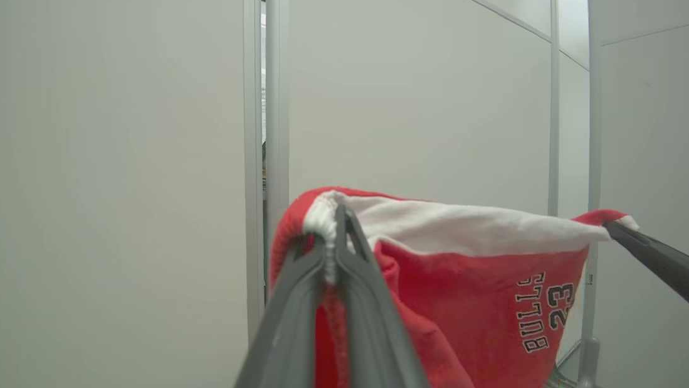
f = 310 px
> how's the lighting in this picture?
fairly even, a bit dull
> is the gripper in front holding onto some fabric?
yes, it's pinching a piece of red and white fabric.
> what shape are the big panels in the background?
flat and rectangular
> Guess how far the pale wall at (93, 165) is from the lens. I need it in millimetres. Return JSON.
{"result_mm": 366}
